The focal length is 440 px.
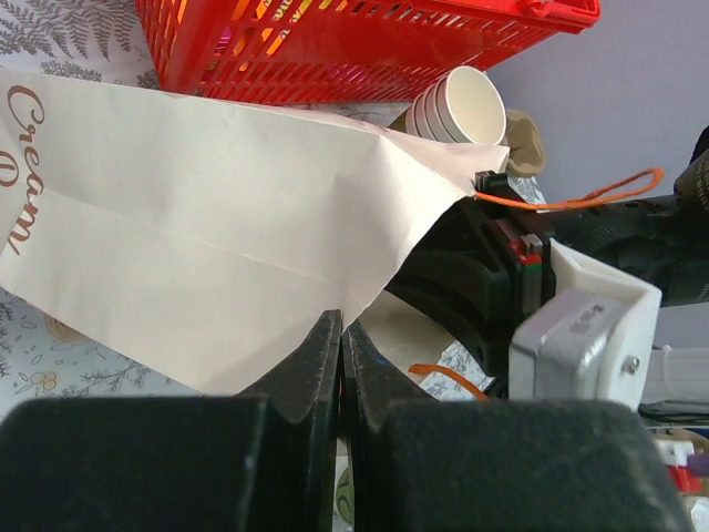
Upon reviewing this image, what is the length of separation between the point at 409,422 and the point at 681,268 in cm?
21.9

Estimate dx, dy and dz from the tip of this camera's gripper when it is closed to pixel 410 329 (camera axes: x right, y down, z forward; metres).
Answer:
(0.038, 0.016, 0.096)

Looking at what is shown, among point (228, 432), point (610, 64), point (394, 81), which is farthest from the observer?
point (610, 64)

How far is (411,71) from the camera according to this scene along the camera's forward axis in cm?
49.4

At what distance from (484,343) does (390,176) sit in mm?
92

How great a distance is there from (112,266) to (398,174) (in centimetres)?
14.5

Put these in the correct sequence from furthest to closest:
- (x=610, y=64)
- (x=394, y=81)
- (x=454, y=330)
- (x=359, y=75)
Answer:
(x=610, y=64) → (x=394, y=81) → (x=359, y=75) → (x=454, y=330)

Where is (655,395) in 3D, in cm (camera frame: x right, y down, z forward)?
(37.1, 15.0, 51.4)

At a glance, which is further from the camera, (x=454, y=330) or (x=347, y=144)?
(x=454, y=330)

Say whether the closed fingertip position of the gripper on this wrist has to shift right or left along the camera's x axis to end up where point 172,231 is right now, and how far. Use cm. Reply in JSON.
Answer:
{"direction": "left", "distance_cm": 7.5}

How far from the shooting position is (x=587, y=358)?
0.124m

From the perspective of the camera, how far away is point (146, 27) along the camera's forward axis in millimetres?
403

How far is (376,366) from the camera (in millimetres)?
95

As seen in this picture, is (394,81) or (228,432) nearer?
(228,432)

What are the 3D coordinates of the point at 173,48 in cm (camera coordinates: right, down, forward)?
(-14.0, -18.0, 34.9)

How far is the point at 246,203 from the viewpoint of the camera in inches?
6.93

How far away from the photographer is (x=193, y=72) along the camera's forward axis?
0.356 meters

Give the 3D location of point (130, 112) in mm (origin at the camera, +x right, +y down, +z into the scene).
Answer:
(-96, -70, 191)

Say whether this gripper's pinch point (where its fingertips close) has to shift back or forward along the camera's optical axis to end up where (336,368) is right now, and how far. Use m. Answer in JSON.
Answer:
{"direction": "back", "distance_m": 0.052}

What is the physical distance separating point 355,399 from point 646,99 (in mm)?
788

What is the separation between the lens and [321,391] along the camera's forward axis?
81mm

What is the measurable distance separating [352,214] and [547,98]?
0.740 meters

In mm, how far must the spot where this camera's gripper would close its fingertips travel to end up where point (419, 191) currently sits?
52

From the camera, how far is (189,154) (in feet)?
0.595

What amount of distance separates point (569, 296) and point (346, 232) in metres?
0.080

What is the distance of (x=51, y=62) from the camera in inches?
14.91
